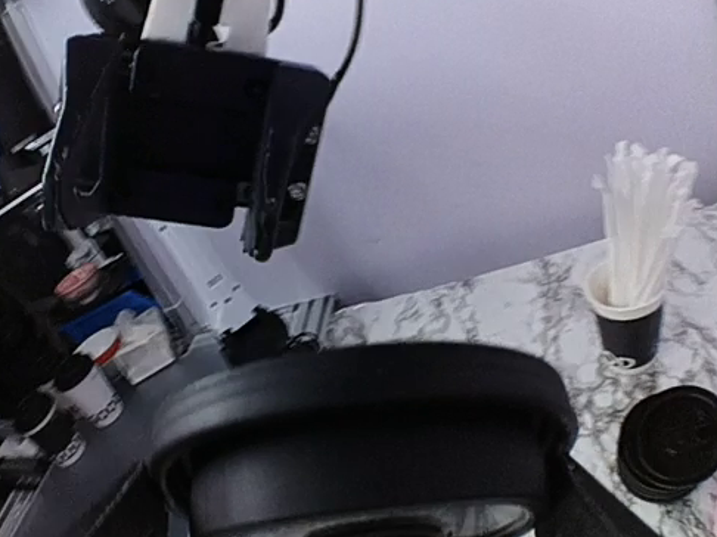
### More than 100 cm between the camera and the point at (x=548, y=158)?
No

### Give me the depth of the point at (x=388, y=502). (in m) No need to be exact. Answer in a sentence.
Along the camera's viewing axis, the point at (x=388, y=502) is 0.06 m out.

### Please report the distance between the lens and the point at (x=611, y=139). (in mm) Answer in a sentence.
Relative to the camera, the point at (x=611, y=139) sits at a depth of 679 mm.

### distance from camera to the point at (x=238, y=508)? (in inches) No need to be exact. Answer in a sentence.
The camera sees the point at (x=238, y=508) at a depth of 3 in.

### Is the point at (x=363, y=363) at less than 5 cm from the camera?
No

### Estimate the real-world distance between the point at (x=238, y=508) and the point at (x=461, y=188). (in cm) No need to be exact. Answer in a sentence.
The distance from the point at (x=238, y=508) to the point at (x=461, y=188) is 72 cm.

